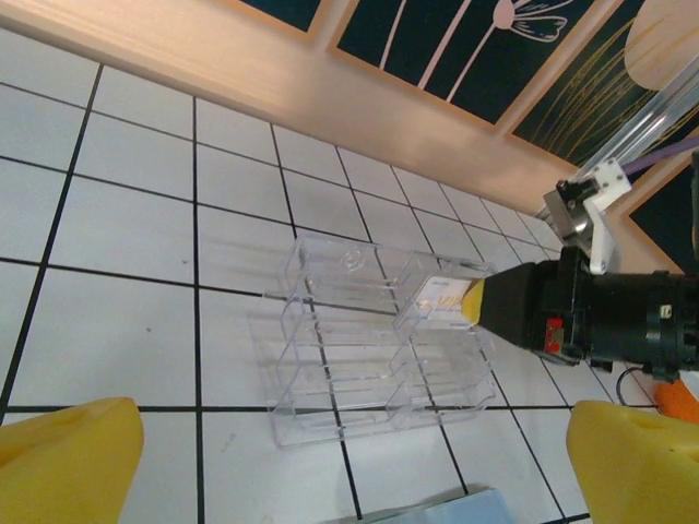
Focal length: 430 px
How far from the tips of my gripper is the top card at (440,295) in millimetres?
Around 256 mm
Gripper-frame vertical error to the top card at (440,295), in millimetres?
100 mm down
